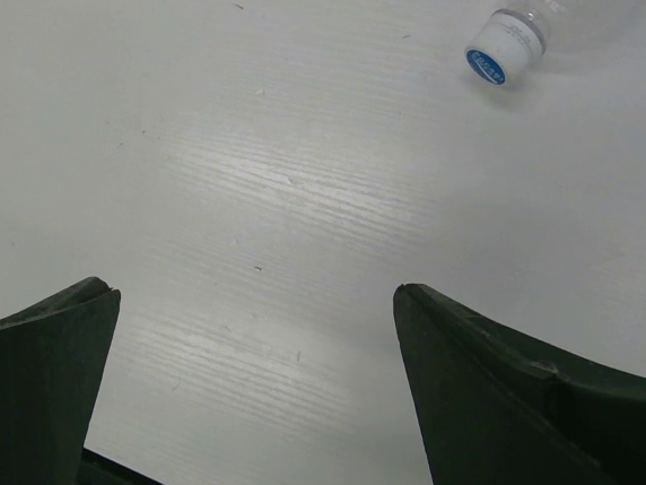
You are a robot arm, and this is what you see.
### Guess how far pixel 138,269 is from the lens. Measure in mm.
302 millimeters

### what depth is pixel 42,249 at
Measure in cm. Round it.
31 centimeters

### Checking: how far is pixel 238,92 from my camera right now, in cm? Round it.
30 centimeters

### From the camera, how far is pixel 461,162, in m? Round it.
0.29 meters

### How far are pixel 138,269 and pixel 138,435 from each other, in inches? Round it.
4 inches

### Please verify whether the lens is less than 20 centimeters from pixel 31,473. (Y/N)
Y

